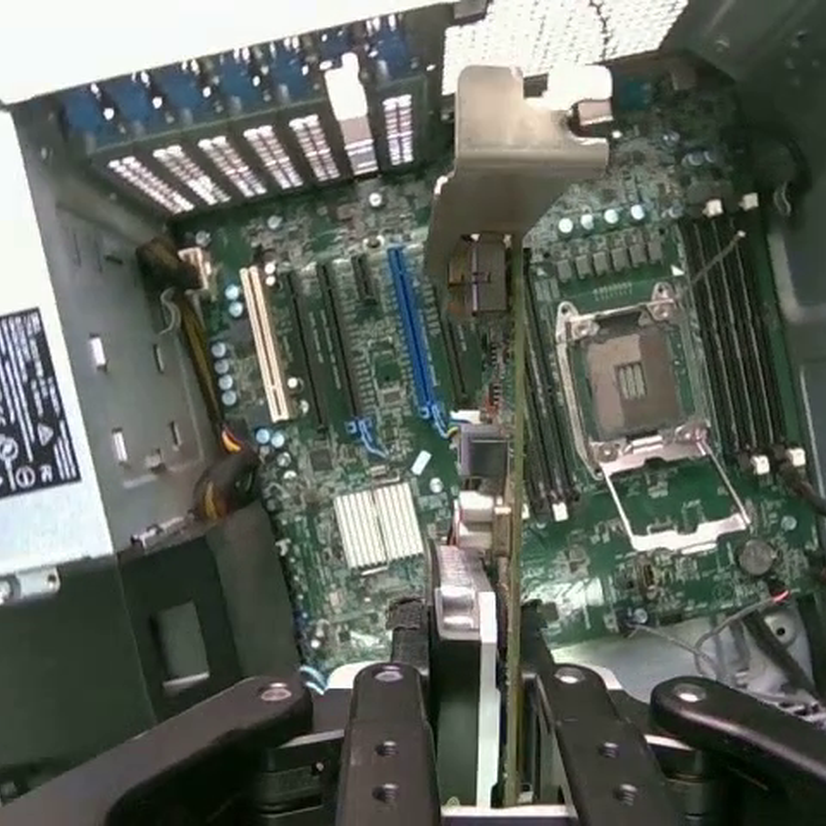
Q: Checking: how far is the small ribbed heat sink @ column 377, row 527 from the empty processor socket @ column 632, row 381? Answer in m. Tell me briefly.
A: 0.167 metres
Q: Tell me if the small ribbed heat sink would slide into a 0.02 metres opening without touching the sides. (yes/no)
A: No.
Q: Identify the one closer to the camera: the empty processor socket or the gpu. Answer in a sentence.
A: The closer one is the gpu.
Q: Along the viewing direction, how far away is the small ribbed heat sink? Answer in m. Tell me briefly.
A: About 0.385 metres from the camera.
